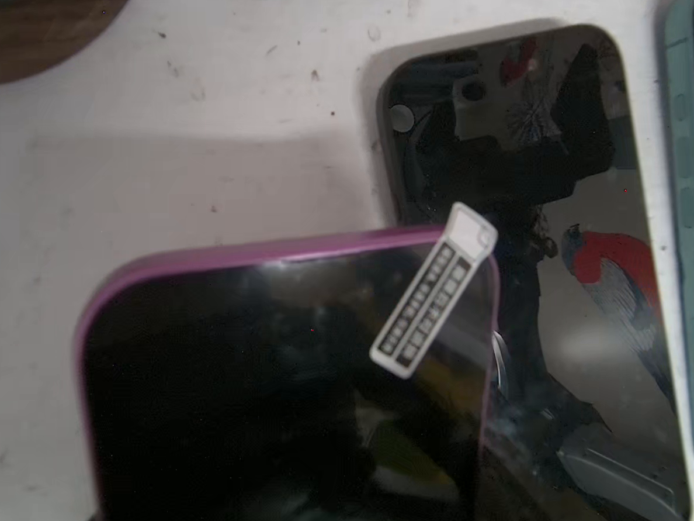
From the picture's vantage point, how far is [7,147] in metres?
0.086

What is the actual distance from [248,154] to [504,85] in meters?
0.070

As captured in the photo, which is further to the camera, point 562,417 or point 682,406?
point 682,406

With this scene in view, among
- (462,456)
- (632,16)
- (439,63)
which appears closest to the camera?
(462,456)

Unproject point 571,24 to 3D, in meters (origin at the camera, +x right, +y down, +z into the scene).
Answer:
(0.067, -0.067, 0.122)

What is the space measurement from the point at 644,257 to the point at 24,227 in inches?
6.54

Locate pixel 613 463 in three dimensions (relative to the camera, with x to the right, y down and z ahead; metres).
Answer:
(0.076, 0.054, 0.124)

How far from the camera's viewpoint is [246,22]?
9.7 cm

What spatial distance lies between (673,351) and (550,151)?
78mm

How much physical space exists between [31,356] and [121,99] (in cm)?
6.2

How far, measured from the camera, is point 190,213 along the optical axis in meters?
0.097

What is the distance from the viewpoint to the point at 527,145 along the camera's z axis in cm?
11.0

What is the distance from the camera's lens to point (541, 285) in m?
0.114

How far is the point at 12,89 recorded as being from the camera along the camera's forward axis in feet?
0.281

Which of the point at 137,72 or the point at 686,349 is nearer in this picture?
the point at 137,72

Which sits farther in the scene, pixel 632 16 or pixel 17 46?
pixel 632 16

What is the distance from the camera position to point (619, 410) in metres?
0.124

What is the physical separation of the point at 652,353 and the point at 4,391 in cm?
17.4

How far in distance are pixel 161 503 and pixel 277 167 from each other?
72mm

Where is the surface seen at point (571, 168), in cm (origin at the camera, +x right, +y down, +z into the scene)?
(6.2, -2.4, 11.4)

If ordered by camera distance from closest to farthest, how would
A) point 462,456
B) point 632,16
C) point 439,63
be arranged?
1. point 462,456
2. point 439,63
3. point 632,16

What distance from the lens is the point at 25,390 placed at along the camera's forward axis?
91mm

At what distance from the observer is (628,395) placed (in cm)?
12.4
